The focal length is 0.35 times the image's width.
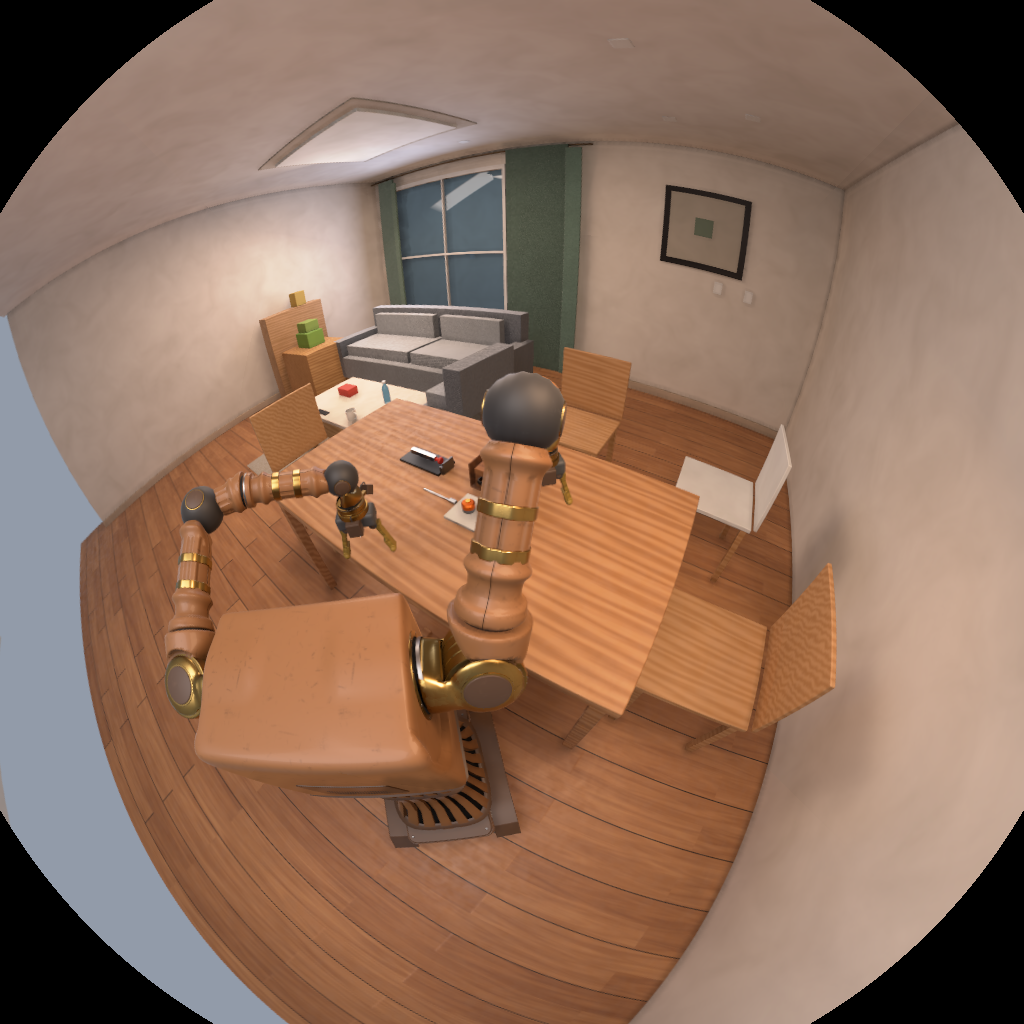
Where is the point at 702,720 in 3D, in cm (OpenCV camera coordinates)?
(84.2, 92.2, 123.5)

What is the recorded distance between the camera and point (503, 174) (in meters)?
2.594

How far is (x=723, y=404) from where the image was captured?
10.303ft

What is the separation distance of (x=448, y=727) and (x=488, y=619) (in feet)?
0.851

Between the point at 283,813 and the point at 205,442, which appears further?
the point at 205,442

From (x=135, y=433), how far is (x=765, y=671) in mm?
5308

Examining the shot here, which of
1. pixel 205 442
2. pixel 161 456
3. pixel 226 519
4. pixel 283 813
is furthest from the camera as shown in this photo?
pixel 205 442

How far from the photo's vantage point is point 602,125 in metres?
1.602

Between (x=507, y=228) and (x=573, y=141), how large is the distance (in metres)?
1.260

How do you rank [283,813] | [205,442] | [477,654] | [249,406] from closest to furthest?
[477,654] → [283,813] → [205,442] → [249,406]

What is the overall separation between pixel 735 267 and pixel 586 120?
181.0 cm

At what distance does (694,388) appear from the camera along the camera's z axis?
3231mm

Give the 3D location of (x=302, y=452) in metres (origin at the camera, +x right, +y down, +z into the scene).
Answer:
(-1.311, -0.372, 1.951)

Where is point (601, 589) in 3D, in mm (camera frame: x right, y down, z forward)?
(240, 207, 921)

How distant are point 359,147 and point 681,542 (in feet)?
12.529

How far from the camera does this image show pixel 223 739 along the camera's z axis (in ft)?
0.866

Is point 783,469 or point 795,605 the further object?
point 783,469

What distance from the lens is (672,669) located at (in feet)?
3.322

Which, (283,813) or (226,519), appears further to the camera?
(226,519)

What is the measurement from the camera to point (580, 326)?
11.497 feet

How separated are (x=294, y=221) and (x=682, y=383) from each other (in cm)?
500.7

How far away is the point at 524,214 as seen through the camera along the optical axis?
284.0 cm

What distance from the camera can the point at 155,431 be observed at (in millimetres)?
2465
